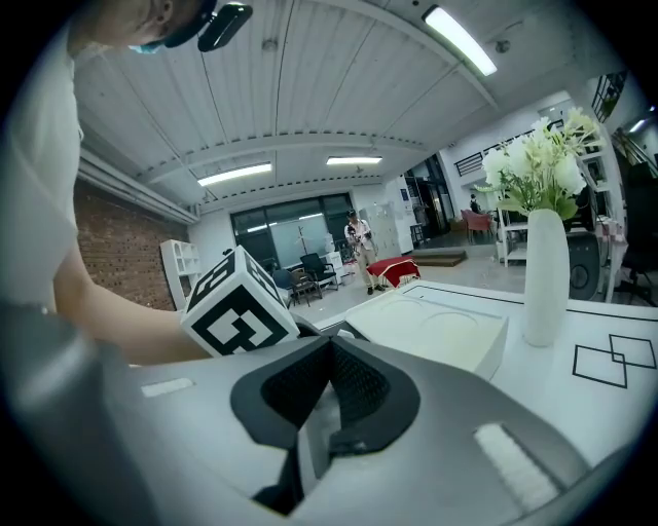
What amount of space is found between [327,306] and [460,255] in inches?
118.67

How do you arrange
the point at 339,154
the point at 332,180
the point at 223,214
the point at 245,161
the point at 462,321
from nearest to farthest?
the point at 462,321 < the point at 245,161 < the point at 339,154 < the point at 223,214 < the point at 332,180

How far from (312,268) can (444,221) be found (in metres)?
4.600

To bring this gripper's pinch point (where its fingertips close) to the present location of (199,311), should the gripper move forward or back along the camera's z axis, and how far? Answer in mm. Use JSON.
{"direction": "back", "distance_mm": 23}

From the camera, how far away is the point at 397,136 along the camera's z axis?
2411mm

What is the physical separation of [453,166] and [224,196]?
23.079 feet

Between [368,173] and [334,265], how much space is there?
277.2cm

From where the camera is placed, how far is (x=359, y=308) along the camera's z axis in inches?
12.12

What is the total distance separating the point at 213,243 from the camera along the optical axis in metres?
3.188

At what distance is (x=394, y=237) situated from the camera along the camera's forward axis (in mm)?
4202

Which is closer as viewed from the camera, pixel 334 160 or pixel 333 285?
pixel 334 160

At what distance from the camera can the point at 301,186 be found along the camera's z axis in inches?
148.55

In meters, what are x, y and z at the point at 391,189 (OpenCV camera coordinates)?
(1.789, -2.176, 4.307)

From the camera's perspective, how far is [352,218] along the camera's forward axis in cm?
242.5

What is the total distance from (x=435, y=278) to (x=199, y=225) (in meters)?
5.205

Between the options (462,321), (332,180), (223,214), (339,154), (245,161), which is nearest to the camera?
(462,321)

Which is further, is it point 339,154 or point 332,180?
point 332,180

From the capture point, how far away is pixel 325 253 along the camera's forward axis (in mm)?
4259

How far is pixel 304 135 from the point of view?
197.3 cm

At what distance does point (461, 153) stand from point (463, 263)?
403.3cm

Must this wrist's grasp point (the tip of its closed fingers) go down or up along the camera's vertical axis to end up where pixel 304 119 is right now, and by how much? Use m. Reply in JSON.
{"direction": "up", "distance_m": 2.010}

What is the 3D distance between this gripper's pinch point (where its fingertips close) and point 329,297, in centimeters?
300.7

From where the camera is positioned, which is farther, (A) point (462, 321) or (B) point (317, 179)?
(B) point (317, 179)

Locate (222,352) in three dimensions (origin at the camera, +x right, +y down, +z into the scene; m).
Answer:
(-0.079, 0.066, 0.088)

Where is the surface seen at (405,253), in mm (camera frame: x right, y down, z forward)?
(2177, -231, 4353)

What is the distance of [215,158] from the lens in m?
1.616

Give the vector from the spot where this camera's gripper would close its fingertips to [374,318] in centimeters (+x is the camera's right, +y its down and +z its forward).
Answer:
(7.8, 4.5, 14.1)
